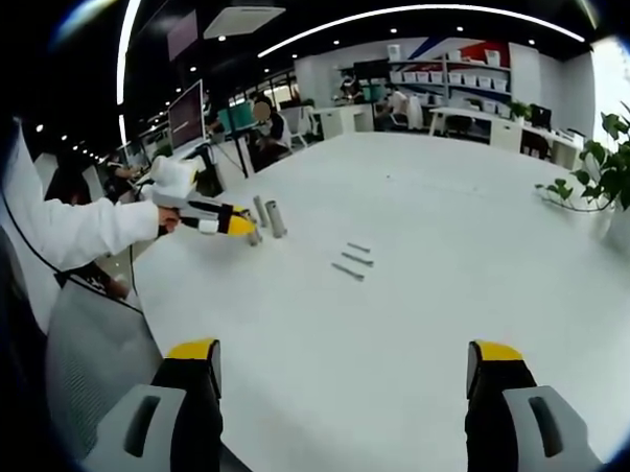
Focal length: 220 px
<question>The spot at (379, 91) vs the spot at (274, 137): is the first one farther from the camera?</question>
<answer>yes</answer>
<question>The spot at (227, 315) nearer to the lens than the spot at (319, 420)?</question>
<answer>no</answer>
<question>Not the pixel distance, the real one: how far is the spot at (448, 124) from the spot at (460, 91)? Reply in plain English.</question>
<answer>The distance of the spot at (448, 124) from the spot at (460, 91) is about 1.35m.</answer>
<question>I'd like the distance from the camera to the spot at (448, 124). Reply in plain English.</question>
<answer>The range from the camera to the spot at (448, 124) is 3.06m.</answer>
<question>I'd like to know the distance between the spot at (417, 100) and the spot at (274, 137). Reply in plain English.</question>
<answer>In the real scene, the spot at (417, 100) and the spot at (274, 137) are separated by 2.85m, point to point.</answer>
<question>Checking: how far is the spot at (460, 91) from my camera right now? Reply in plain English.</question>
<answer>The spot at (460, 91) sits 3.23m from the camera.</answer>
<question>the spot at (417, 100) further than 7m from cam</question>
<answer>no</answer>
